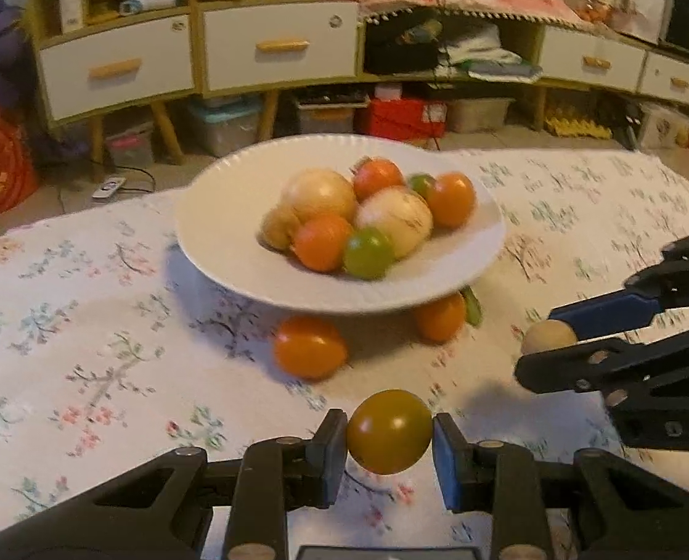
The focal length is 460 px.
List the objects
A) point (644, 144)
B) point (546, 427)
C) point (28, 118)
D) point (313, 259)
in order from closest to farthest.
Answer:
point (546, 427) → point (313, 259) → point (28, 118) → point (644, 144)

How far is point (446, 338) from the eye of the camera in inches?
9.82

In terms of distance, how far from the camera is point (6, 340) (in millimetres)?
239

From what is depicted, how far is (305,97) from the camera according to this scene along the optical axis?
43.61 inches

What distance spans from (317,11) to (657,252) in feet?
2.99

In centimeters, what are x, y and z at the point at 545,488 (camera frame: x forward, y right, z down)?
(8.5, 4.3, 4.5)

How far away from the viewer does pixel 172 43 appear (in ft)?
2.89

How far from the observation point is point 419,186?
0.994 ft

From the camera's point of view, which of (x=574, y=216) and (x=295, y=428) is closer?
(x=295, y=428)

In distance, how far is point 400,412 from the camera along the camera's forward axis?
0.14 metres

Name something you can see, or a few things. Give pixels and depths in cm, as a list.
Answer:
- white plate (230, 264): 25.3 cm
- floral tablecloth (63, 362): 23.0 cm
- olive-yellow round fruit (389, 431): 13.7 cm

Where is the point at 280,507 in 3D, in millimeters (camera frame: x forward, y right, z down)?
(74, -12, 40)

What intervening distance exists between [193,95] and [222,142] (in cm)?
14.7

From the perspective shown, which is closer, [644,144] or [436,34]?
[436,34]

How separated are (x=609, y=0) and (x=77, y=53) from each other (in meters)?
1.64

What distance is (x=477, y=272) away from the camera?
237mm

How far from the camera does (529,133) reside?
1326 millimetres

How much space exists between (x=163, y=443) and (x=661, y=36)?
5.652ft
